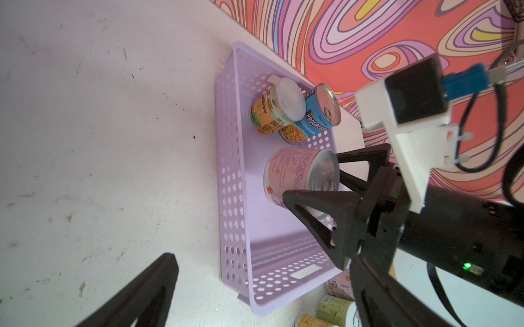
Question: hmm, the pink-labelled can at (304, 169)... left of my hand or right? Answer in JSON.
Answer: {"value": "right"}

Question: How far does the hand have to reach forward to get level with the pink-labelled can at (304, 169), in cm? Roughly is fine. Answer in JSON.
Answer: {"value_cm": 11}

